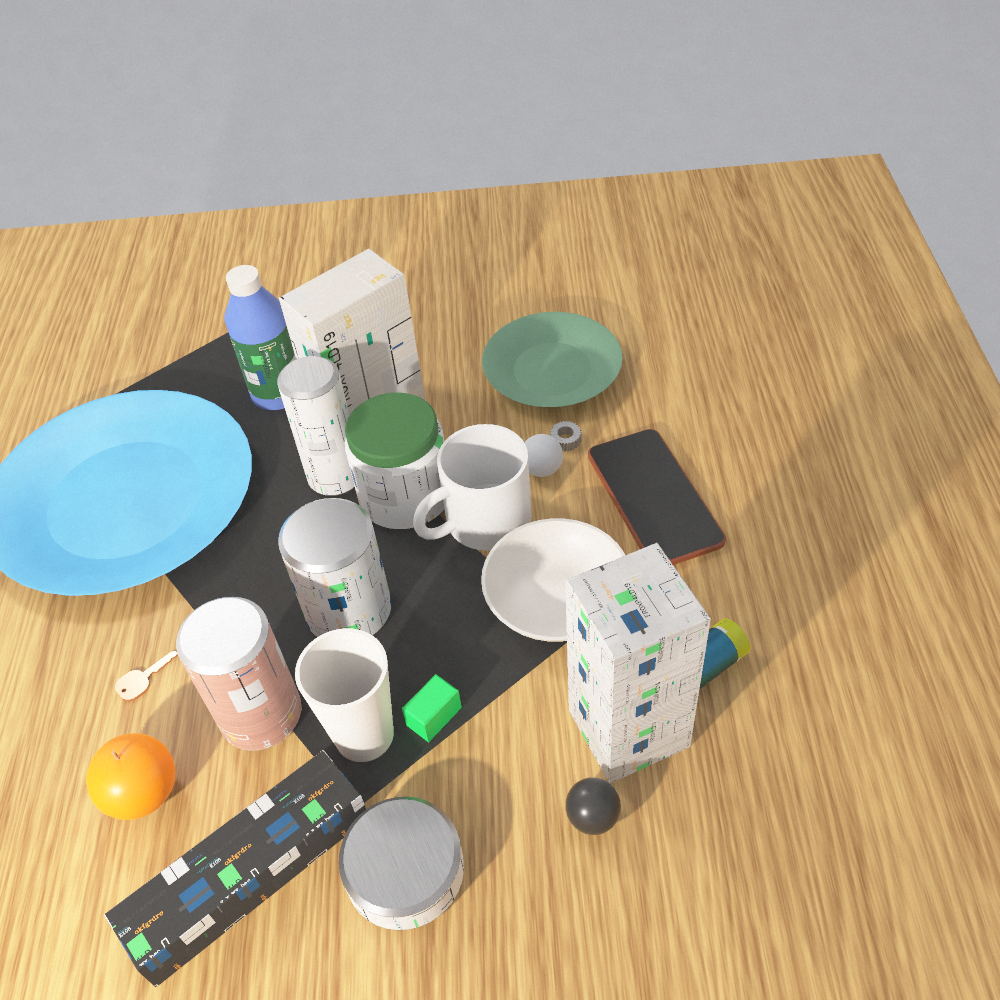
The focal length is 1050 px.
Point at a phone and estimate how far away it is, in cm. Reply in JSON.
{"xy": [656, 496], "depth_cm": 95.0}
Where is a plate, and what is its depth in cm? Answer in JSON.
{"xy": [119, 491], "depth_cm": 100.1}
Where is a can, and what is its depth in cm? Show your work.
Location: (318, 422)
Endpoints: (293, 432), (347, 419)
Apparent size = √((347 - 293)² + (432 - 419)²) = 56 px
Real size ≈ 4.8 cm
Distance = focal length · real size / apparent size = 1050 · 4.8 / 56 = 90.0 cm
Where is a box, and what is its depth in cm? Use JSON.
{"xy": [634, 660], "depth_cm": 66.2}
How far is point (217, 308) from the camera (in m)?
1.18
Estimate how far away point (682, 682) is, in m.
0.71
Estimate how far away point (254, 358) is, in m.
1.01
